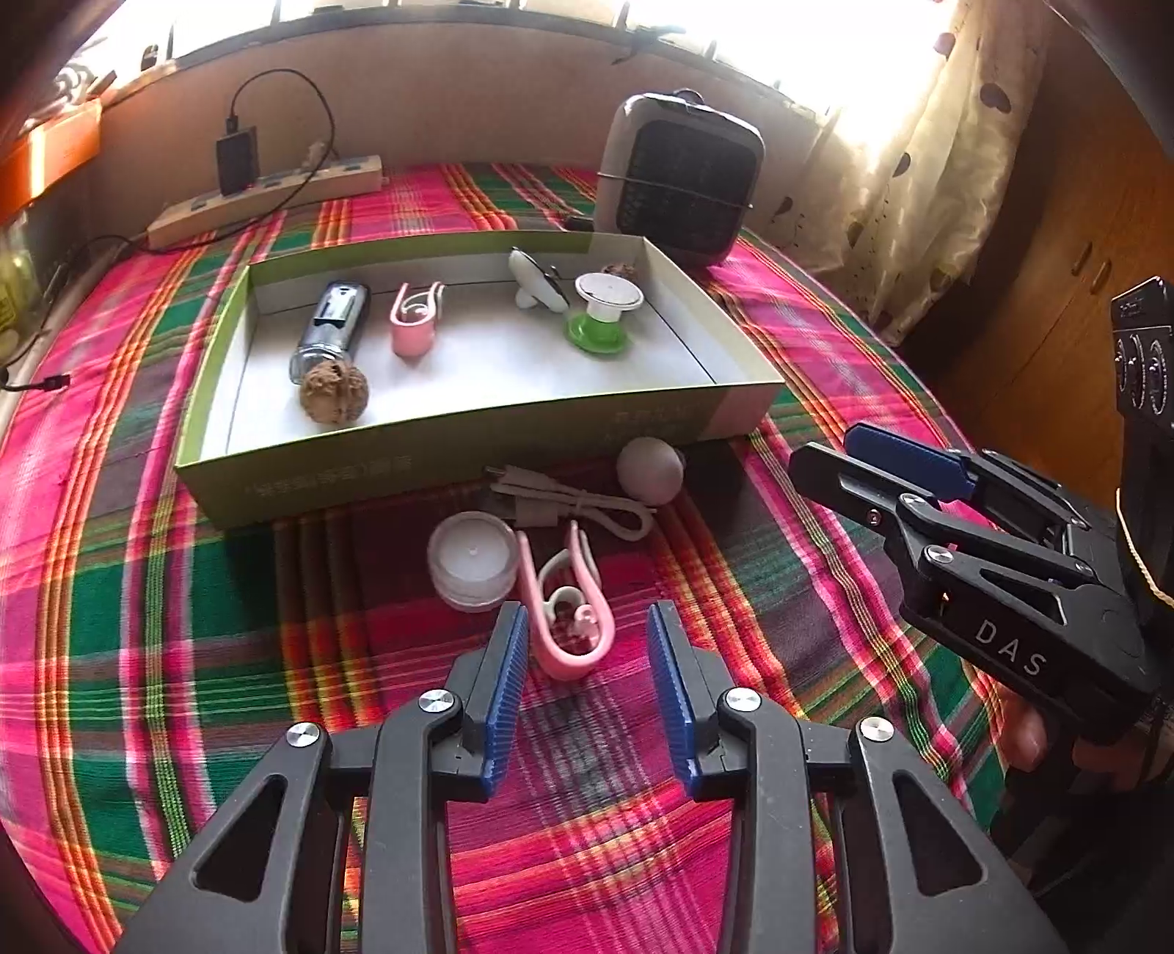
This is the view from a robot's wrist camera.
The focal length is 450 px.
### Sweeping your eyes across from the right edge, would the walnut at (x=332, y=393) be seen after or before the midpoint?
after

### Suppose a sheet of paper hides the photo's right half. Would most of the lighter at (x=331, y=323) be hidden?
no

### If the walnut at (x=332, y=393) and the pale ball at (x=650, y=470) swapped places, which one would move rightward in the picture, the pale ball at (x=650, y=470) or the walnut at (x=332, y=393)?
the walnut

